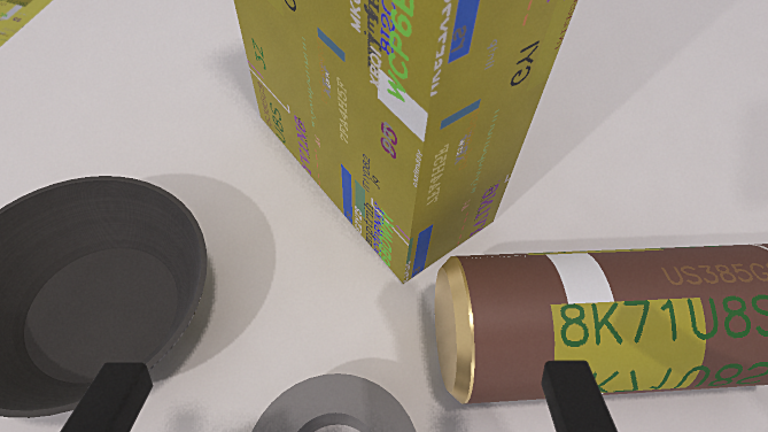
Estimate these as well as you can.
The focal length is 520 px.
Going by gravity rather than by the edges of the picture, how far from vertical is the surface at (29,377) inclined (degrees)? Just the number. 35
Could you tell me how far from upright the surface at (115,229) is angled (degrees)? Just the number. 35
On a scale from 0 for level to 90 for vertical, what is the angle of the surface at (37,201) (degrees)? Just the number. 67
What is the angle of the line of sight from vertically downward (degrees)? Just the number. 33
